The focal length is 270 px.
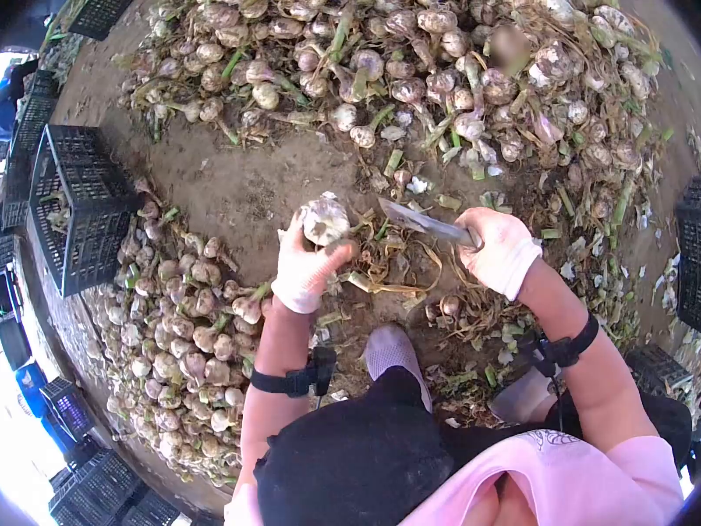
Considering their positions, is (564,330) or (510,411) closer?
(564,330)

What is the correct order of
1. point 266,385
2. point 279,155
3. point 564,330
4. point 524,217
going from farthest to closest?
point 279,155
point 524,217
point 266,385
point 564,330

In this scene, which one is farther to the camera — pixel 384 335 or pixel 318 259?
pixel 384 335

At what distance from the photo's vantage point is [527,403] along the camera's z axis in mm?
385

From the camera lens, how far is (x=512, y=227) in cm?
24.8

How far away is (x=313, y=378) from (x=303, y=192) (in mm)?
311

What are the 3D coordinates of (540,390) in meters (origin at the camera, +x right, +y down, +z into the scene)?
(0.356, 0.238, 0.368)

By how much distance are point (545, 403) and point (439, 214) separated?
0.407 metres

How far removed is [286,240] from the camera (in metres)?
0.307

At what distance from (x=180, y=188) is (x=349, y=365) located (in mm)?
541

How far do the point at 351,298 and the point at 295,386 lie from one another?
21.7 centimetres

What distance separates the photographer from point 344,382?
0.525 metres

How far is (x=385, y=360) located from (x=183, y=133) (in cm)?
64.6

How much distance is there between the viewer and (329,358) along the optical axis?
0.350 meters

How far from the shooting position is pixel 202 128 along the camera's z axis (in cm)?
46.5

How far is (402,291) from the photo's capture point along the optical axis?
45.4cm

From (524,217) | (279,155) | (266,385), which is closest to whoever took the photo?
(266,385)

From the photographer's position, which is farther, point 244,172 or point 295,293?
point 244,172

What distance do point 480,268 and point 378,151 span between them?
0.275 meters

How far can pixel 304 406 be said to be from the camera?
30.5 cm

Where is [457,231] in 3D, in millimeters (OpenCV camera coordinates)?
(116, -34, 275)

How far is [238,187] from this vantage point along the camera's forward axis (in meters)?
0.481

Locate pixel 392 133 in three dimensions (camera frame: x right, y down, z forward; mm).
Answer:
(72, -220, 416)
